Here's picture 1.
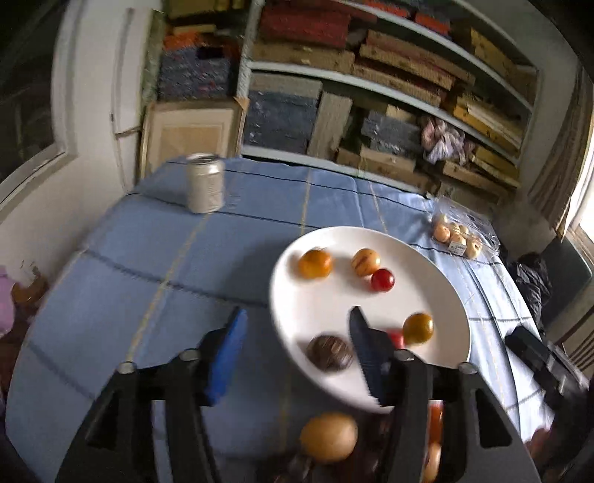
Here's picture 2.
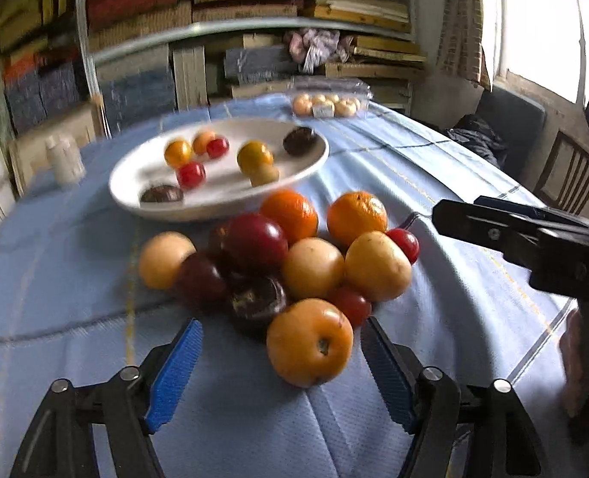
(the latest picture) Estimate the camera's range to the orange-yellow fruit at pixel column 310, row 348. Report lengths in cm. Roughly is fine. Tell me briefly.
Roughly 11 centimetres.
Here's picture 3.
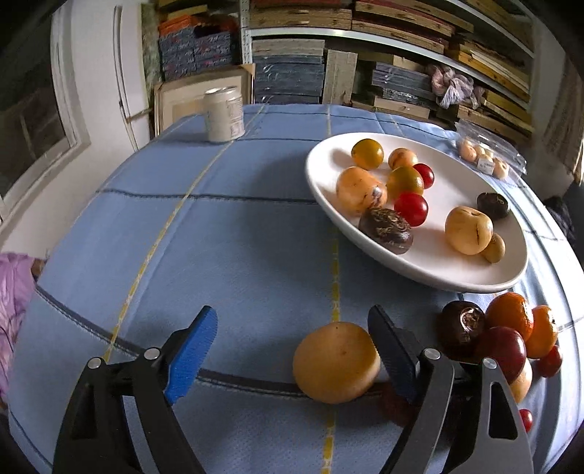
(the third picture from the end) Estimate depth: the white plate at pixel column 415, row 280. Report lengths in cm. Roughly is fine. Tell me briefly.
It's 30 centimetres away.
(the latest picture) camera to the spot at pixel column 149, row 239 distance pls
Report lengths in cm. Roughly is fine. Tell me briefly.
That's 18 centimetres.
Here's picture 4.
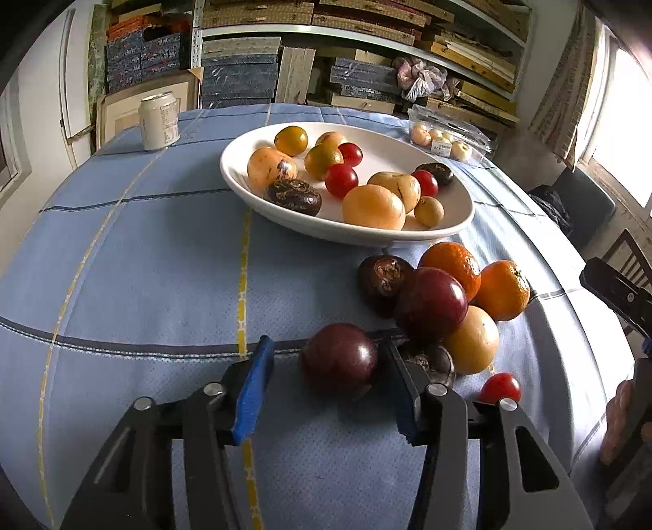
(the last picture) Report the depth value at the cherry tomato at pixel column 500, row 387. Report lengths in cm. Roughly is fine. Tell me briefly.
That's 11 centimetres.
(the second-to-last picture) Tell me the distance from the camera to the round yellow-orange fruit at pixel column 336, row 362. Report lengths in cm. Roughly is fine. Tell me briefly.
9 centimetres, roughly.
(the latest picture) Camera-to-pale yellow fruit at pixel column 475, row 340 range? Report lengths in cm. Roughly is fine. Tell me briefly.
It's 12 centimetres away.
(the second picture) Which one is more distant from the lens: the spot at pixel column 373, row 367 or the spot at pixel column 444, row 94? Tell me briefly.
My answer is the spot at pixel column 444, row 94.
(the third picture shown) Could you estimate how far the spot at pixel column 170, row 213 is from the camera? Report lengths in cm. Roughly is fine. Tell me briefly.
Roughly 20 centimetres from the viewpoint.
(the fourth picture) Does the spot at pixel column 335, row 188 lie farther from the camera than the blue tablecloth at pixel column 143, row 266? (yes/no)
Yes.
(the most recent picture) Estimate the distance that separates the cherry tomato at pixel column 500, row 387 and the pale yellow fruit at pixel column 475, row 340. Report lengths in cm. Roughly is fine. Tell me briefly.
It comes to 3 centimetres.
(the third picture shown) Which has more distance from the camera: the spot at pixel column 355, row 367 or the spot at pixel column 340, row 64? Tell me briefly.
The spot at pixel column 340, row 64 is further away.
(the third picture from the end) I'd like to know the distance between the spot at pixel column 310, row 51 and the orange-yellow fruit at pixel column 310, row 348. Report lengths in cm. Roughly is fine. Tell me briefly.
They're about 139 centimetres apart.
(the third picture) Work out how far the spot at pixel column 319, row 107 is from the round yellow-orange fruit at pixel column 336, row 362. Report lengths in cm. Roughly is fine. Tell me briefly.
Around 54 centimetres, point to point.
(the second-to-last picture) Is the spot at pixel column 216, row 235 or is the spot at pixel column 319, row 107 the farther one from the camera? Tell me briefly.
That's the spot at pixel column 319, row 107.
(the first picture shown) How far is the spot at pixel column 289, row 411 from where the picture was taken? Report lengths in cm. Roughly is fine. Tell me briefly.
17 centimetres or so.
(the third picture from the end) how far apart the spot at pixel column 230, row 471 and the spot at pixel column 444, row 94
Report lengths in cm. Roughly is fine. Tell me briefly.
181 centimetres
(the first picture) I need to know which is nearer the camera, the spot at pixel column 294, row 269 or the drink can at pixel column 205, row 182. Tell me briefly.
That's the spot at pixel column 294, row 269.
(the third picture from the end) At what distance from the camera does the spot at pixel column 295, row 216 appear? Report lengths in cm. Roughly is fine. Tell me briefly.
18 centimetres from the camera.
